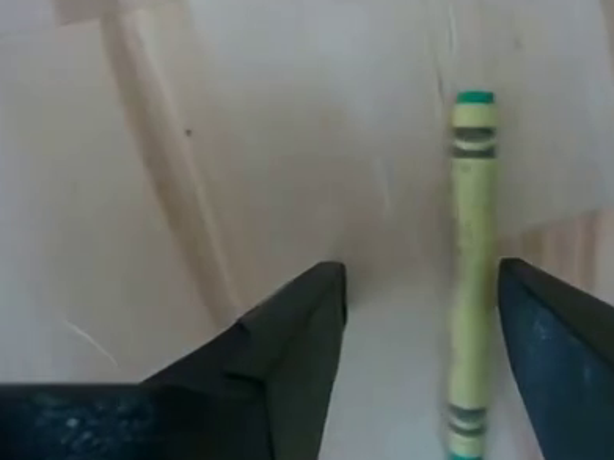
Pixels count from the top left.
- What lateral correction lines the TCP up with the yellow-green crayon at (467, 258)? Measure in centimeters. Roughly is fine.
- 1 centimetre right
